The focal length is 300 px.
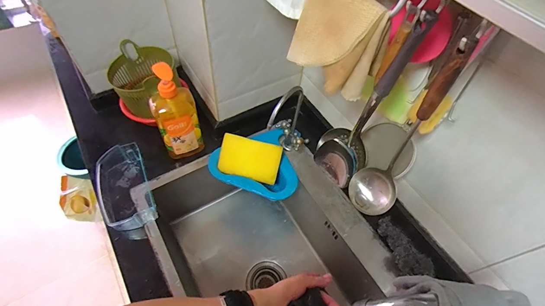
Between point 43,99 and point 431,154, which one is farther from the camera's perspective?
point 43,99

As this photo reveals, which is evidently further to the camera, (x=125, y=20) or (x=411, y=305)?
(x=125, y=20)

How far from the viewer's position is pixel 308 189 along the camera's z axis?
744 millimetres

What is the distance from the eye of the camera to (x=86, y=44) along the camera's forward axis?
0.73 metres

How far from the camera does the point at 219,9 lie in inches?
21.37

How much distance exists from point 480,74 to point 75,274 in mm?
1660

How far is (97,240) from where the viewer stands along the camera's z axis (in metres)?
1.37

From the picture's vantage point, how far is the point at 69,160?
4.121ft

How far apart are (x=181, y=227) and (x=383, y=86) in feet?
2.19

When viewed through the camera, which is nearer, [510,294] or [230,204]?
[510,294]

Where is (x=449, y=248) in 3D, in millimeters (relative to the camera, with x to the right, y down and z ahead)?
(365, 197, 610)

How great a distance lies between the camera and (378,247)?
68.3 centimetres

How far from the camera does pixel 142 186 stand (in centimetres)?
71.3

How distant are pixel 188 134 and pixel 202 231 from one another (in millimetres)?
311

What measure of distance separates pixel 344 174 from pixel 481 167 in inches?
8.97

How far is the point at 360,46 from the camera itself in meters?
0.40

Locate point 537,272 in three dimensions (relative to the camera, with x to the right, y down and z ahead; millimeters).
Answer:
(417, 187, 466)

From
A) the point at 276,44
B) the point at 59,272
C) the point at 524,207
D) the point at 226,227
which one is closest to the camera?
the point at 524,207

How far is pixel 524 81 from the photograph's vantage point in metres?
0.38

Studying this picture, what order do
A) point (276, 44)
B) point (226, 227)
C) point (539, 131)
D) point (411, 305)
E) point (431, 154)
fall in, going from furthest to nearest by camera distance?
point (226, 227), point (276, 44), point (431, 154), point (539, 131), point (411, 305)

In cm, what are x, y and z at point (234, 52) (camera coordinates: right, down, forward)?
(-8.3, -21.7, 63.9)

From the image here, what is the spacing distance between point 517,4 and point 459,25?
122mm

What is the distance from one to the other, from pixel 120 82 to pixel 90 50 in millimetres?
102
